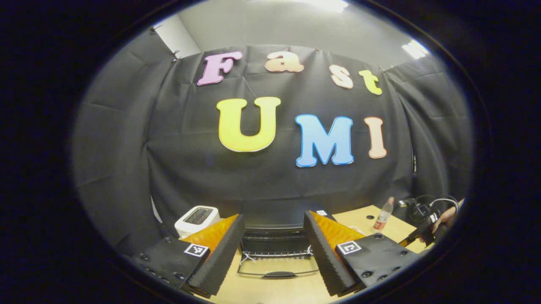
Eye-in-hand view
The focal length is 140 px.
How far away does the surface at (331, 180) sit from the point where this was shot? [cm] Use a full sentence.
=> In camera coordinates, the surface at (331, 180) has a depth of 71.6 centimeters.
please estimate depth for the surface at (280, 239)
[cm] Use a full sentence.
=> The distance between the lens and the surface at (280, 239) is 45.6 centimeters.
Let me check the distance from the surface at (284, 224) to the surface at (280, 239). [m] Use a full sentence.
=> The surface at (284, 224) and the surface at (280, 239) are 0.155 meters apart.
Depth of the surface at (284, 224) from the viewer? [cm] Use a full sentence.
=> The surface at (284, 224) has a depth from the camera of 38.7 centimeters.
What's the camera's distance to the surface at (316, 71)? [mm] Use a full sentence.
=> From the viewpoint of this photo, the surface at (316, 71) is 707 millimeters away.
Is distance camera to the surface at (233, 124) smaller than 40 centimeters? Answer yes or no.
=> No
